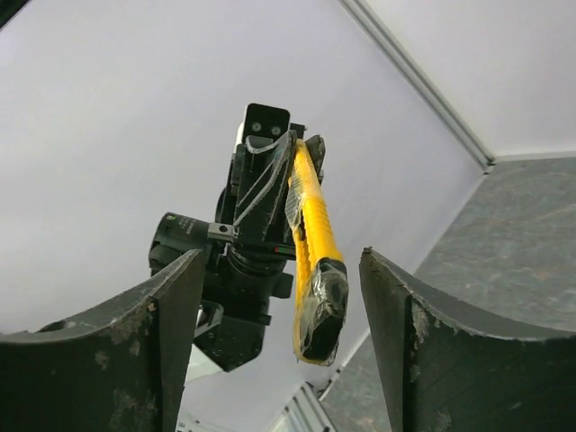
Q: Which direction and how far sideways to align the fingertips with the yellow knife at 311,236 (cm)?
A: 1.1 centimetres to the right
